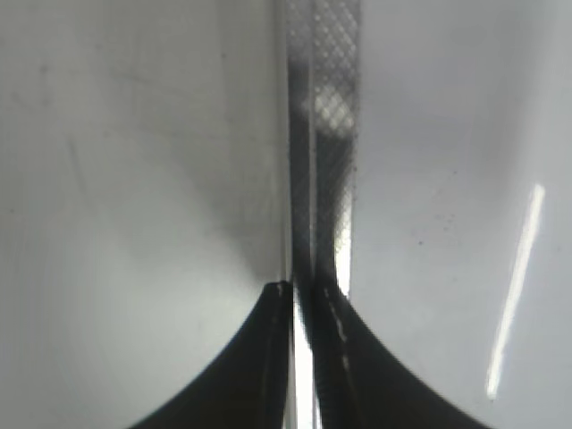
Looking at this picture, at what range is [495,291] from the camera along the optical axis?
0.134m

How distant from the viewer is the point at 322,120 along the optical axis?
10.5 centimetres

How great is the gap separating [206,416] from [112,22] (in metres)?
0.079

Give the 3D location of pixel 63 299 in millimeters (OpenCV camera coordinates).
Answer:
(-61, 27, 121)

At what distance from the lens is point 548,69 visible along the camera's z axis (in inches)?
4.25

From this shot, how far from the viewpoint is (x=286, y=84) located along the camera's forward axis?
0.102 metres

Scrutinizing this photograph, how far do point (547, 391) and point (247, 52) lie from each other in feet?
0.498

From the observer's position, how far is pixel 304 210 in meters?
0.115

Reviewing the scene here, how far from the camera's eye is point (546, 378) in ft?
0.498

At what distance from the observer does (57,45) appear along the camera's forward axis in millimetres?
94

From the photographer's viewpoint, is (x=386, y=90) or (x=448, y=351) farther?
(x=448, y=351)

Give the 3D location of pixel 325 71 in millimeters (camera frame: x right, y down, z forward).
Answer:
(9, -29, 101)

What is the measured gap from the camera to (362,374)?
0.249ft

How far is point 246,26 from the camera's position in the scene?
0.096m

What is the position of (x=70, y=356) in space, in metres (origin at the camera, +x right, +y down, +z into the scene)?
(-0.063, 0.045, 0.129)

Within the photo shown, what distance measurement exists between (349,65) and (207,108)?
0.112ft

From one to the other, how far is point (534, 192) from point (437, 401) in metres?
0.078

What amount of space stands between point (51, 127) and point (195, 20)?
0.137 feet

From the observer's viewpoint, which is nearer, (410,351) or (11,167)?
(11,167)

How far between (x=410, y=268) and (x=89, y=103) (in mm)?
94
